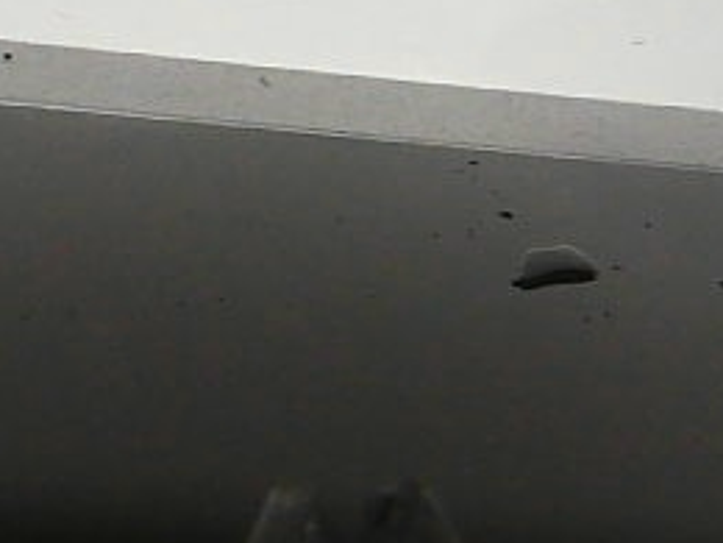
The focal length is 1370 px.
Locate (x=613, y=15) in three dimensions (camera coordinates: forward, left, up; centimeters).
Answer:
(55.9, -10.3, 10.5)

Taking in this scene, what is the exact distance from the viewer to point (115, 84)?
0.52 m

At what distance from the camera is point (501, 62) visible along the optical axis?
22.29 inches

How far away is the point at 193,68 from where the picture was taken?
54.6 centimetres

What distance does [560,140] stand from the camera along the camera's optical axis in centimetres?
51.7

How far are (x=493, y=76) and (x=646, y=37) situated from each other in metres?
0.07

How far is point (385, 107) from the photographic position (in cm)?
52.7

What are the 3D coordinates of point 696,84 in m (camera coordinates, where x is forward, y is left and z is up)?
(0.574, -0.141, 0.078)

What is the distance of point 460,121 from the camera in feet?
1.72

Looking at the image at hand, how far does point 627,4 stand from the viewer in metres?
0.56

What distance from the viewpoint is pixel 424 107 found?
533 millimetres

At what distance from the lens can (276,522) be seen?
0.353ft

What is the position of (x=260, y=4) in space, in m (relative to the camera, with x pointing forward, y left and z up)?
(0.550, 0.041, 0.108)
